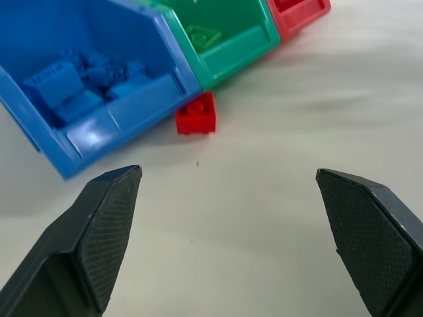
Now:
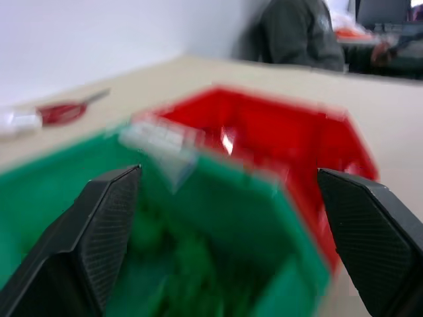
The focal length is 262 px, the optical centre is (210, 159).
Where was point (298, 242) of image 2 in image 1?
[259, 10]
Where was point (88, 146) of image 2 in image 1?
out of view
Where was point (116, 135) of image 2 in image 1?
out of view
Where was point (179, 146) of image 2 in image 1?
out of view
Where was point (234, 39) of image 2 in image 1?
out of view
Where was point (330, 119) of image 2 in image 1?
out of view
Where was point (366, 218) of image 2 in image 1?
on the gripper
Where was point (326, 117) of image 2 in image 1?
out of view
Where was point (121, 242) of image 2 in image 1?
on the gripper
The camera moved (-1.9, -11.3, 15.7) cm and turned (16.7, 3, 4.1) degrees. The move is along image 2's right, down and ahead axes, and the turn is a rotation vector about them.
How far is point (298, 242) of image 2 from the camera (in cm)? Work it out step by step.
In image 1: (259, 10)
Lens distortion: small
Without the rotation = (259, 10) rotated by (-16.7, -3, -4.1) degrees = (233, 97)
Disparity in y = 97 - 242 = -145 px
Pixels from centre = 97 - 159 = -62 px
Depth = (focal length · move down - pixels from centre · move ahead) / disparity = (262 · (-11.3) - (-62) · 15.7) / (-145) = (-2960.6 - (-973.4)) / (-145) = -1987.2 / (-145) = 13.7 cm
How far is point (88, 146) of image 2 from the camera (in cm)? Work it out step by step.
In image 1: out of view, so can't triangulate
Depth by eye ≈ 18.5 cm
